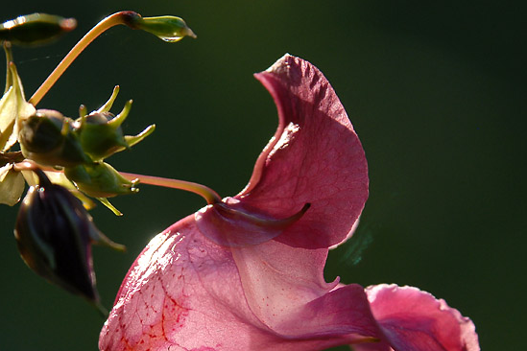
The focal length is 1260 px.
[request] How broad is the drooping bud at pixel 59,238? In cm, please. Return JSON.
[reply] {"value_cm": 0.6}
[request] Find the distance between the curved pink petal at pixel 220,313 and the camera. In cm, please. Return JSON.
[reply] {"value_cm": 12.3}
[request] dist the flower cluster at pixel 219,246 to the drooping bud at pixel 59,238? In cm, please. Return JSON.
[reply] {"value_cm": 2.4}
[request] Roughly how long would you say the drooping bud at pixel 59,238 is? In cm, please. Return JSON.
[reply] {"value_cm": 1.2}
